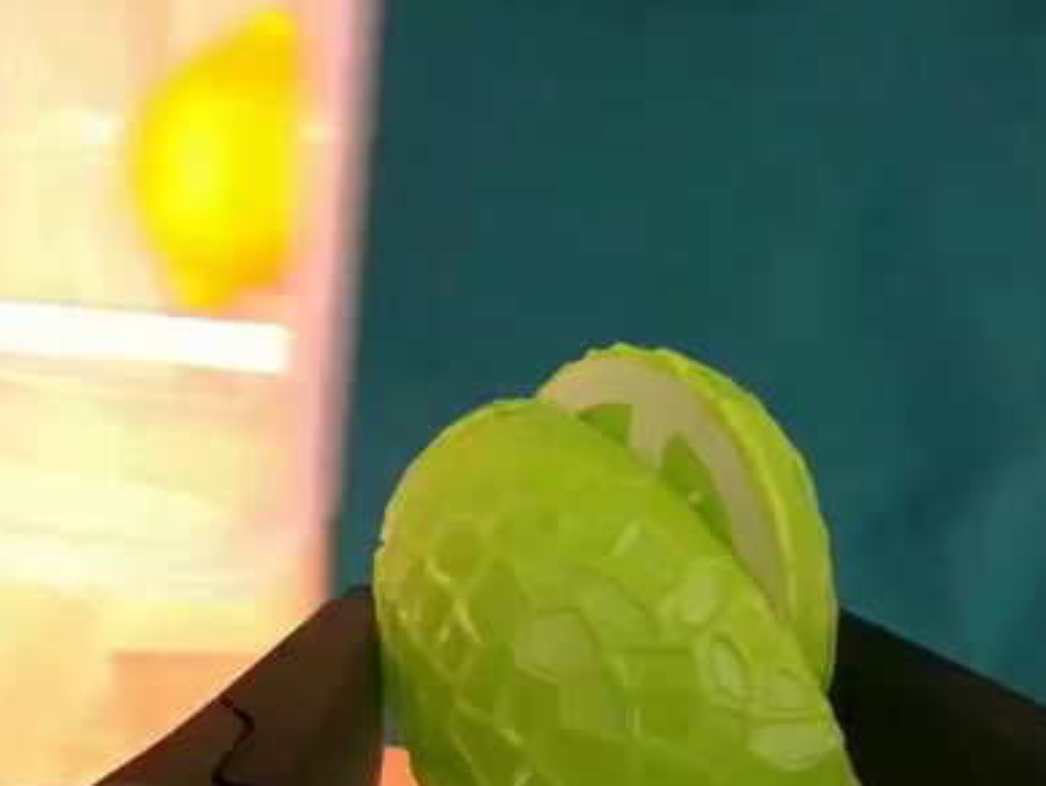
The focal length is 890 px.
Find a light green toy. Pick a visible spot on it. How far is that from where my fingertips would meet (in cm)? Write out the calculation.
Where the fingertips would meet: pixel (592, 636), depth ≈ 10.9 cm
Light green toy: pixel (608, 584), depth ≈ 7.9 cm
Ahead = object depth − fingertip depth = 7.9 − 10.9 = -3.0 cm
Right of the fingertips ≈ -0.1 cm
Down from the fingertips ≈ -1.0 cm
Straight-line distance = √(ahead² + right² + down²) = √((-3.0)² + (-0.1)² + (-1.0)²) = 3.2 cm
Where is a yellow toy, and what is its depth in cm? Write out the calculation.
Pixel: (218, 128)
Edge pixels: (131, 158), (296, 158)
Apparent size = 296 − 131 = 165 px
Physical size ≈ 3.5 cm
Depth = focal length × physical size ÷ apparent size = 890 × 3.5 ÷ 165 = 18.9 cm
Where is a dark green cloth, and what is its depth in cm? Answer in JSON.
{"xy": [928, 199], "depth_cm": 20.2}
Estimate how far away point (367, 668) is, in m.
0.088
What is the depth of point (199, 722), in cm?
7.2
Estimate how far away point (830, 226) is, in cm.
20.6
